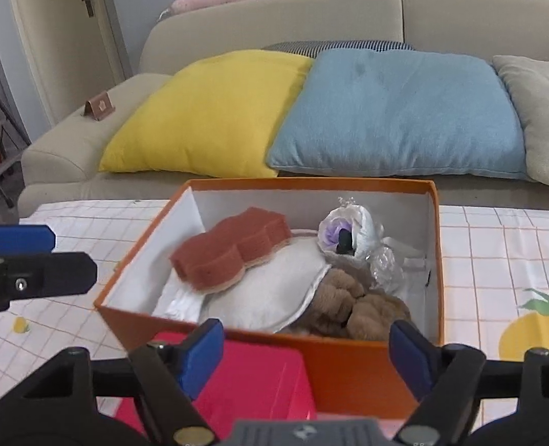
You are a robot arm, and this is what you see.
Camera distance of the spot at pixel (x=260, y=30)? around 46.3 inches
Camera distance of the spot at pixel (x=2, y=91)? around 75.0 inches
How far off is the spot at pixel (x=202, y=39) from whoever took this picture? around 49.1 inches
